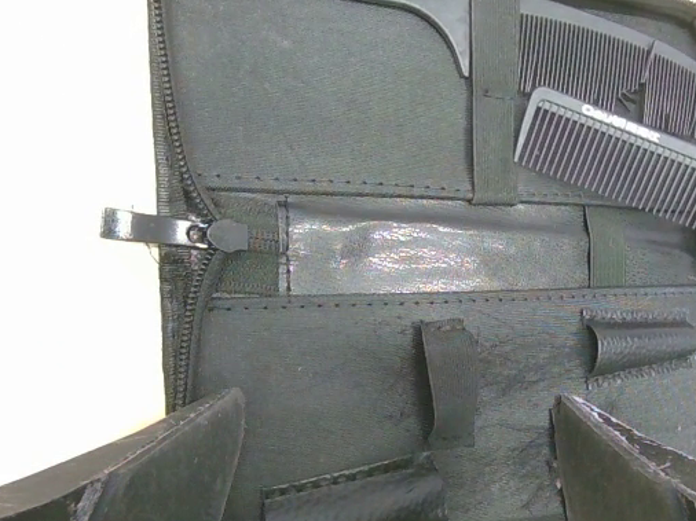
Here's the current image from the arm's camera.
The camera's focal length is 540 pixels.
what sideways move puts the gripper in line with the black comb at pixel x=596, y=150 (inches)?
2.9 inches right.

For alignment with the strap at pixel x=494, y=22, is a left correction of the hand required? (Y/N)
N

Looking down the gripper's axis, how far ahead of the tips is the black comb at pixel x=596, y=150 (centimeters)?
Roughly 10.5 centimeters ahead of the tips.

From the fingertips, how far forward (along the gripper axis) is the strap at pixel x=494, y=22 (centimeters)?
The strap at pixel x=494, y=22: 12.1 centimeters.

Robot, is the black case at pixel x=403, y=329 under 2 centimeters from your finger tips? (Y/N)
N

